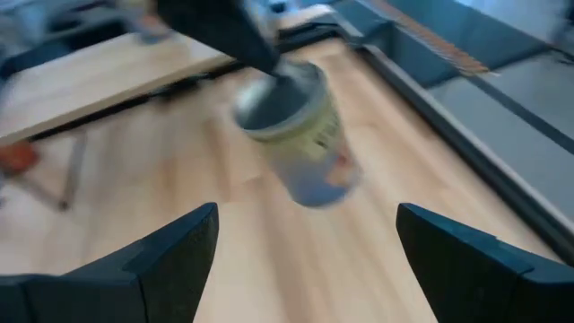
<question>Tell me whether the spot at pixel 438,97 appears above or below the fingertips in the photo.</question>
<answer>above</answer>
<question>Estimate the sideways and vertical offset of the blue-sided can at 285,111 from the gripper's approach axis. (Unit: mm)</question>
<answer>left: 10, up: 21</answer>
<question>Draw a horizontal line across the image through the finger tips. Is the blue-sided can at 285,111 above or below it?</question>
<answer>above</answer>
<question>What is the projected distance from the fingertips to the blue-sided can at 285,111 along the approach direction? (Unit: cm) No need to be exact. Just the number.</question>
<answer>9</answer>
